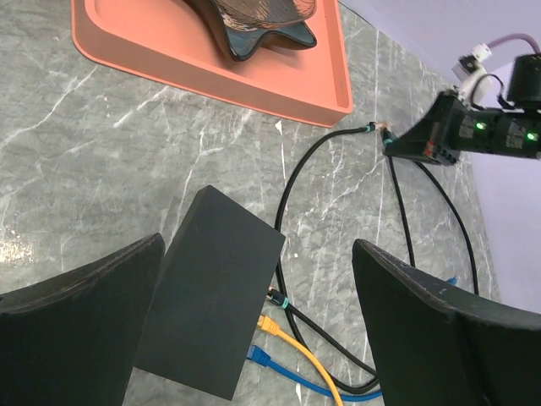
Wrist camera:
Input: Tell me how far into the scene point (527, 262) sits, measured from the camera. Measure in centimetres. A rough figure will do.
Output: I'd say 72 cm.
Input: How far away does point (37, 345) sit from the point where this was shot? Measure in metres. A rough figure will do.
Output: About 0.07 m.
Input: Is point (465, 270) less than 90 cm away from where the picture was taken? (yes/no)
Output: yes
